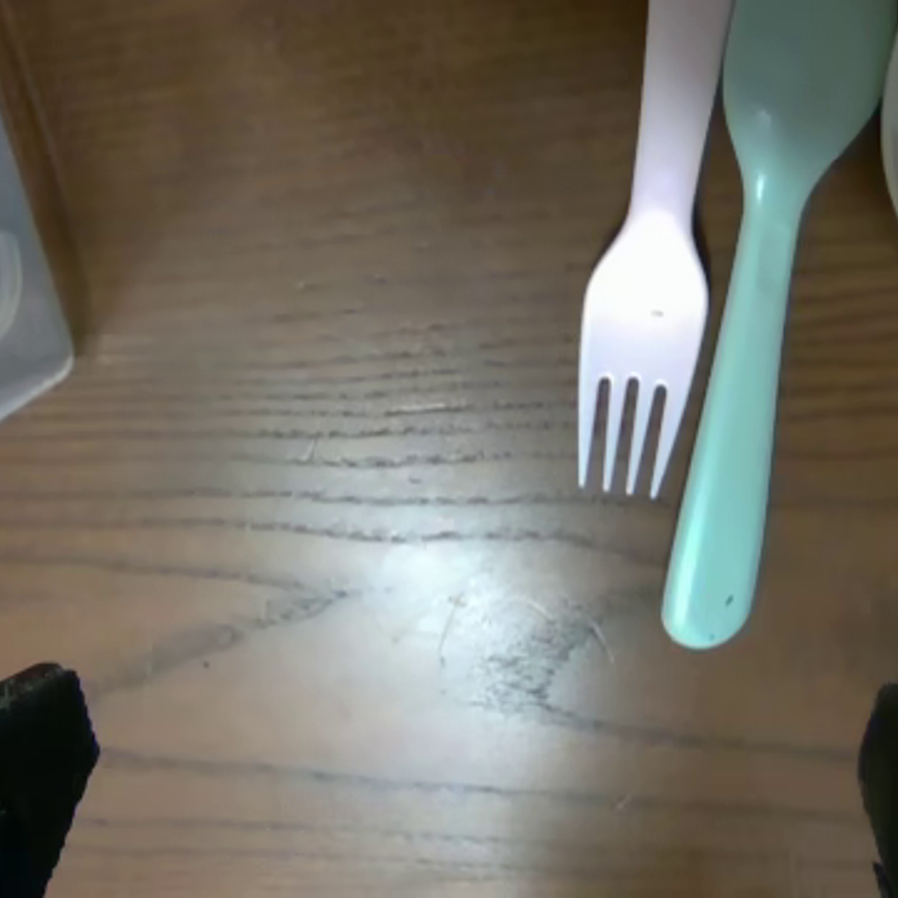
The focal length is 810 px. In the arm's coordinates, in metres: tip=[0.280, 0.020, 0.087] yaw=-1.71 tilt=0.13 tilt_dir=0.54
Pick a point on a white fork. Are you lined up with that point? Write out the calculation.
White fork: pixel (647, 308)
Spot straight below the gripper: (501, 458)
Offset right in the image ≈ 0.030 m
Offset up in the image ≈ 0.037 m
Image right, in the arm's axes = (cos(yaw), sin(yaw)) = (cos(-1.71), sin(-1.71)) = (-0.139, -0.990)
Image up, in the arm's axes = (-sin(yaw), cos(yaw)) = (0.990, -0.139)
Move = offset right · image right + offset up · image up = 0.030 · (-0.139, -0.990) + 0.037 · (0.990, -0.139) = (0.032, -0.035) m
Target = tip + move = (0.280, 0.020) + (0.032, -0.035) = (0.312, -0.015) m
Distance to move = √(0.032² + (-0.035)²) = 0.047 m
Lined up (within 0.02 m)? 0.047 ≥ 0.02, so no
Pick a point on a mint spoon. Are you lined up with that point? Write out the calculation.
Mint spoon: pixel (806, 46)
Spot straight below the gripper: (501, 458)
Offset right in the image ≈ 0.058 m
Offset up in the image ≈ 0.086 m
Image right, in the arm's axes = (cos(yaw), sin(yaw)) = (cos(-1.71), sin(-1.71)) = (-0.139, -0.990)
Image up, in the arm's axes = (-sin(yaw), cos(yaw)) = (0.990, -0.139)
Move = offset right · image right + offset up · image up = 0.058 · (-0.139, -0.990) + 0.086 · (0.990, -0.139) = (0.077, -0.069) m
Target = tip + move = (0.280, 0.020) + (0.077, -0.069) = (0.357, -0.049) m
Distance to move = √(0.077² + (-0.069)²) = 0.103 m
Lined up (within 0.02 m)? 0.103 ≥ 0.02, so no
